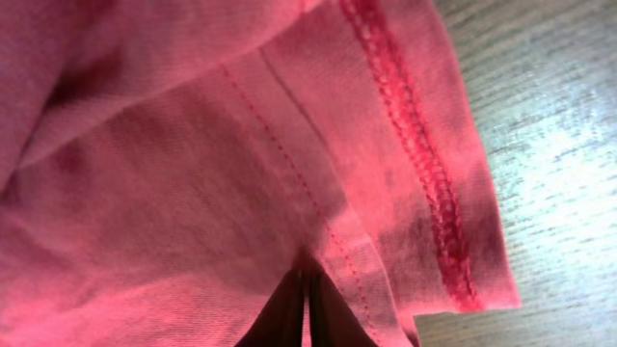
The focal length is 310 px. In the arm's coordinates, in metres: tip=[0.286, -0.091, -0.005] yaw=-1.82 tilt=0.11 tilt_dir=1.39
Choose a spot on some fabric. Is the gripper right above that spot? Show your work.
Fabric: at (234, 133)
Where the gripper would land: (305, 284)
Gap right in the picture ~ -0.018 m
Gap up in the picture ~ 0.047 m
Picture right, in the arm's axes = (cos(yaw), sin(yaw)) = (cos(-1.82), sin(-1.82)) = (-0.247, -0.969)
Picture up, in the arm's axes = (-sin(yaw), cos(yaw)) = (0.969, -0.247)
Move = gap right * picture right + gap up * picture up = -0.018 * (-0.247, -0.969) + 0.047 * (0.969, -0.247) = (0.050, 0.006) m
Target = tip + move = (0.286, -0.091) + (0.050, 0.006) = (0.336, -0.085) m
Length of the move = sqrt(0.050**2 + 0.006**2) = 0.050 m
Lined up (within 0.02 m)? 0.050 >= 0.02, so no
